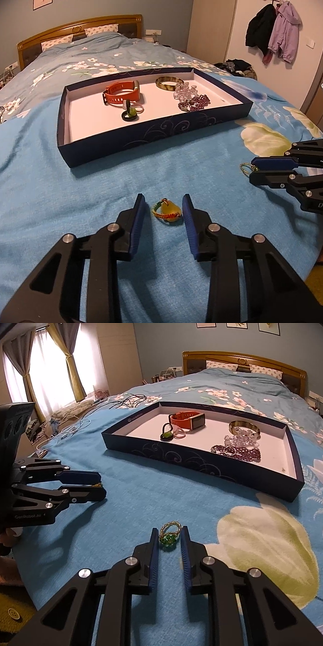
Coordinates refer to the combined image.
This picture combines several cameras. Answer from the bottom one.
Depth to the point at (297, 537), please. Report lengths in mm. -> 97 mm.
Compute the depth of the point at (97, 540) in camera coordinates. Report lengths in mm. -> 135 mm.
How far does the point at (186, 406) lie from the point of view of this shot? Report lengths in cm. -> 31.4 cm.
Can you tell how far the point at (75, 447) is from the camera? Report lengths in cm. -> 29.5 cm.
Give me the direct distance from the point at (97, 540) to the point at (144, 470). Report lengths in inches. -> 4.2 in.
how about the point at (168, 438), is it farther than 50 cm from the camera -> No.
